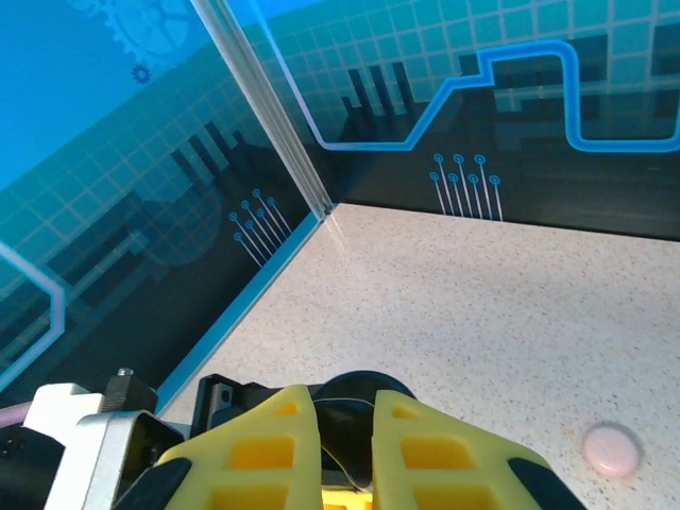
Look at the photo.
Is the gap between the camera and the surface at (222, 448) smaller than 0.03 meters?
no
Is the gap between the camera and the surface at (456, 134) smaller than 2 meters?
yes
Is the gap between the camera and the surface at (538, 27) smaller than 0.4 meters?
no
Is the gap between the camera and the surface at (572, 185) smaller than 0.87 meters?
yes
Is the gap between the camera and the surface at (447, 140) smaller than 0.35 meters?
no
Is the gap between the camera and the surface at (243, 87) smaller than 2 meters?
yes
